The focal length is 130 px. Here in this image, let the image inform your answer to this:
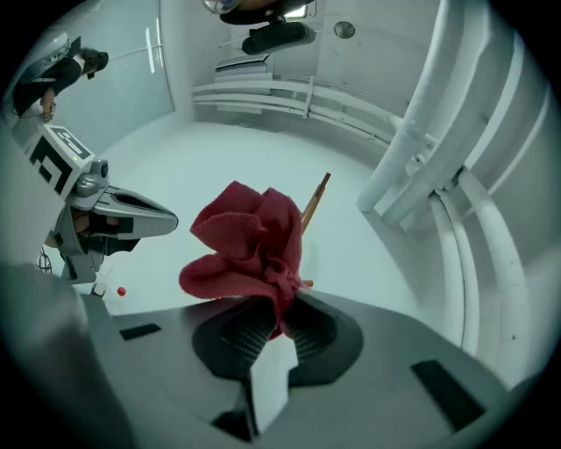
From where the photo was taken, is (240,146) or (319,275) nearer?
(319,275)

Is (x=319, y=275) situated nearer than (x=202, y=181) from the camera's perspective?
Yes

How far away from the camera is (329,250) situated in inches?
23.51

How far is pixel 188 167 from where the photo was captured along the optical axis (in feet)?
2.99

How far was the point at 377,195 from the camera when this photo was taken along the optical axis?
2.044ft

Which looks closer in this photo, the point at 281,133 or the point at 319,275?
the point at 319,275

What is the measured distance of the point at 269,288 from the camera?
9.0 cm

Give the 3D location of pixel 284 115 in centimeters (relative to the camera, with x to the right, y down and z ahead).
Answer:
(3.5, -104.6, 107.4)

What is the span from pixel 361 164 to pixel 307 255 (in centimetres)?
123.9

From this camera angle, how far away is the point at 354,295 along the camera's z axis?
0.47 m

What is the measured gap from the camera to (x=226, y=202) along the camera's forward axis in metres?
0.09

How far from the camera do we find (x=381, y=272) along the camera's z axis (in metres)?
0.54

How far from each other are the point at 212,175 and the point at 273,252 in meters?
0.97

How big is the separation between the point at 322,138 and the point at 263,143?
0.77 meters

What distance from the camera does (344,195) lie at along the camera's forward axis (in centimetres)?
87.1

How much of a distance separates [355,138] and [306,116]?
0.48 m

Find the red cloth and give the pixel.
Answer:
(250,251)

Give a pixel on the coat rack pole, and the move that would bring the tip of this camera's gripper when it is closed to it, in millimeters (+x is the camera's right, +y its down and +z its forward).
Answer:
(315, 200), offset (125, -131, 336)

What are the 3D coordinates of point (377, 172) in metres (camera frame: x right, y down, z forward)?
(0.491, -0.259, 0.562)
